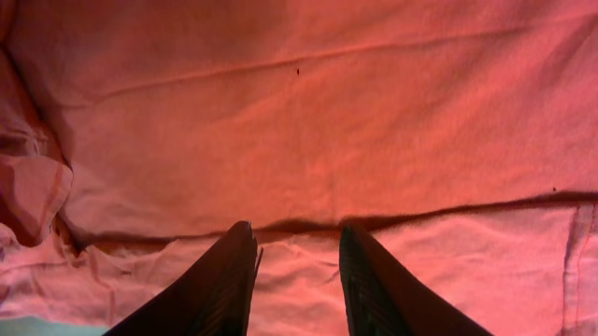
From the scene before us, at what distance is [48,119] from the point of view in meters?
0.253

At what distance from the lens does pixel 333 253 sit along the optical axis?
0.208 m

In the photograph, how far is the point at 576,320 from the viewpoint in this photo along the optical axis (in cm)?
17.7

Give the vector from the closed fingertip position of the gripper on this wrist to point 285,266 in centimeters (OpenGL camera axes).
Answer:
(-0.8, -3.9, -13.1)

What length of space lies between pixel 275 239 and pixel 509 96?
16.5 centimetres

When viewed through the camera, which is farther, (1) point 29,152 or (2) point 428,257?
(1) point 29,152

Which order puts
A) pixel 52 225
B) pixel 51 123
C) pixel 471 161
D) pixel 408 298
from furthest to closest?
1. pixel 52 225
2. pixel 51 123
3. pixel 471 161
4. pixel 408 298

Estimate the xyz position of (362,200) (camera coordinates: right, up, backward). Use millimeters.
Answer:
(42, -21, -193)

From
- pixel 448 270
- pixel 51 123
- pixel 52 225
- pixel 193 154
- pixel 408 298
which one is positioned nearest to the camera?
pixel 408 298

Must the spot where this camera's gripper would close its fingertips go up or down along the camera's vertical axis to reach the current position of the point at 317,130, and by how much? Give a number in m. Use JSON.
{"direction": "up", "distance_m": 0.057}

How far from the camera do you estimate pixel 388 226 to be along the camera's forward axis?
0.637 feet

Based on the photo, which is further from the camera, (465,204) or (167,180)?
(167,180)

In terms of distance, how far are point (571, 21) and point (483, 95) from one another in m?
0.043

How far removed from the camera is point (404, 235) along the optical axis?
191 mm

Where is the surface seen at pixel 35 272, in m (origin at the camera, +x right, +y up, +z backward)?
(-0.298, -0.120, -0.343)

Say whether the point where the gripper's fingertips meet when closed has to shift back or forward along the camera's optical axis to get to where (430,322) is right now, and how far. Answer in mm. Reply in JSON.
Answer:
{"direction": "back", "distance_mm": 47}

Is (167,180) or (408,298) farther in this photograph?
(167,180)

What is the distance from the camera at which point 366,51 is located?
0.162m

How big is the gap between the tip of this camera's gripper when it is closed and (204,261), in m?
0.036

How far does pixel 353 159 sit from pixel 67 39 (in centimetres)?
22.1

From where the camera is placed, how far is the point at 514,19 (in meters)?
0.138

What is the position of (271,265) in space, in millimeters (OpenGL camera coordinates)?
(-19, -75, -229)

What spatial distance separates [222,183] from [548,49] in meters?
0.200

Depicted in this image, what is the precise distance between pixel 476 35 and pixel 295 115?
10.1 cm

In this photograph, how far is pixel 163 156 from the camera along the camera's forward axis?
22.9 cm

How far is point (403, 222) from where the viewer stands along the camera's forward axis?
190 mm

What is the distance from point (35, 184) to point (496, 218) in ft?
1.264
